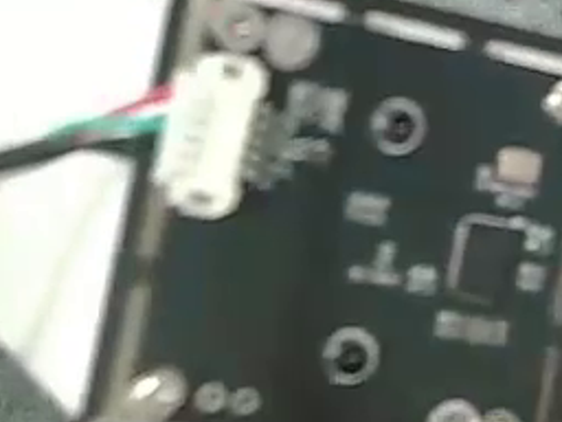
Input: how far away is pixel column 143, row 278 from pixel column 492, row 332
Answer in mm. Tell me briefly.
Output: That's roughly 30 millimetres.
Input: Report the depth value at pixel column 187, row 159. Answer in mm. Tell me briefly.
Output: The depth is 84 millimetres.
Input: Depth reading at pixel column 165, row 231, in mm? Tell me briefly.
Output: It's 86 millimetres away.
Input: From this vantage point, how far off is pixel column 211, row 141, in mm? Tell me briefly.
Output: Roughly 84 millimetres from the viewpoint.
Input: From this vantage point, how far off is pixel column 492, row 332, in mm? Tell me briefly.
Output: Pixel column 492, row 332 sits about 87 millimetres away.
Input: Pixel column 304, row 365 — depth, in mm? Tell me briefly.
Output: Depth: 85 millimetres.
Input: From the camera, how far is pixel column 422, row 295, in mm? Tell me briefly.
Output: Roughly 85 millimetres from the viewpoint.
